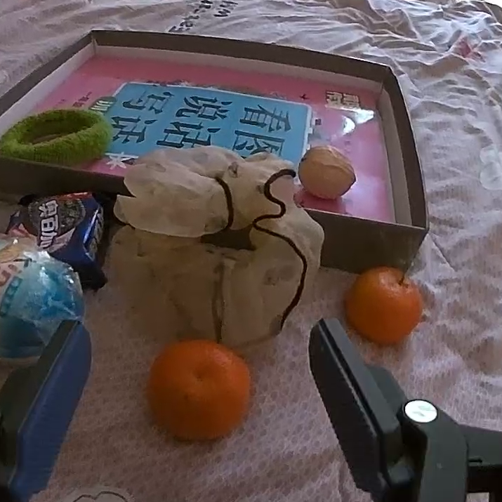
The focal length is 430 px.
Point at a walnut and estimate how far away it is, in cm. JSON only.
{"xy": [327, 173], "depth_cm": 25.1}
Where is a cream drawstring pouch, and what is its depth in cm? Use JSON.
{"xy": [222, 245], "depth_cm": 18.1}
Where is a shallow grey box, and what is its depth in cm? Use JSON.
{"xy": [411, 175], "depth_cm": 25.3}
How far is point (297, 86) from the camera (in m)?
0.383
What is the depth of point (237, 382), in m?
0.153
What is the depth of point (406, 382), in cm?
17.6
